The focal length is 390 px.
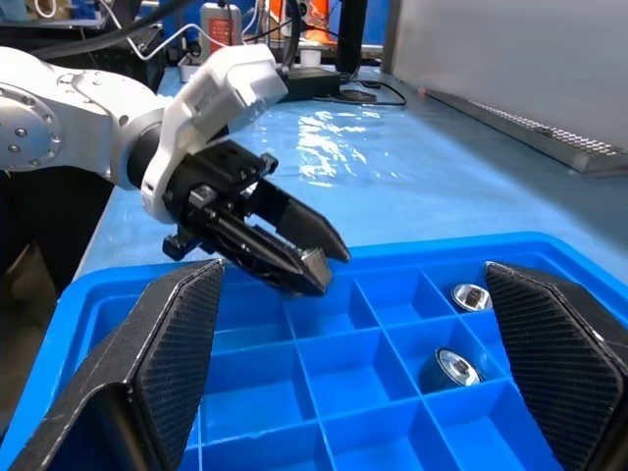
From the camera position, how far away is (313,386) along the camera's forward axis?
8.46 inches

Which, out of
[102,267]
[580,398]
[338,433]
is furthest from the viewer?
[102,267]

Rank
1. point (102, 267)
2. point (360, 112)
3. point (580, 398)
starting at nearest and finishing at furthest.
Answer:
point (580, 398)
point (102, 267)
point (360, 112)

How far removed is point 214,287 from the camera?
0.097 m

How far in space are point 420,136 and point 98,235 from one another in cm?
52.8

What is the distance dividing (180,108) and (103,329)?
123 mm

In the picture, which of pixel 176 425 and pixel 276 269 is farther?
pixel 276 269

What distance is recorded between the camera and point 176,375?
0.071 m

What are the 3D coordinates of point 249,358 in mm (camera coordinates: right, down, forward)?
(-31, 64, 206)

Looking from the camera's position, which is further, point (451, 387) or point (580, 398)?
point (451, 387)

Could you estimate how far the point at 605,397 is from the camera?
6.2cm

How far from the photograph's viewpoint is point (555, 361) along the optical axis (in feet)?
0.244

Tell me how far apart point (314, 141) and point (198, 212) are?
0.417 m

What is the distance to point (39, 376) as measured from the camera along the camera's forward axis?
0.529 feet

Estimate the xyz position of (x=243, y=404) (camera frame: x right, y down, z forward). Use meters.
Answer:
(-0.034, 0.087, 0.202)

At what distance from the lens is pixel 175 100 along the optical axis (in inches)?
7.31

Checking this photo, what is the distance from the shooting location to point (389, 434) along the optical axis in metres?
0.187

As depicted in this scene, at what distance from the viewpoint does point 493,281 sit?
0.327ft

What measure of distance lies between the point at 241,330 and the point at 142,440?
0.181 metres

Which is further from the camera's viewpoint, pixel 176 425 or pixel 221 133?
pixel 221 133

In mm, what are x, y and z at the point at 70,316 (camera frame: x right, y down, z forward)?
(-119, 38, 190)

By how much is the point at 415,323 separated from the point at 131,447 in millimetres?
185
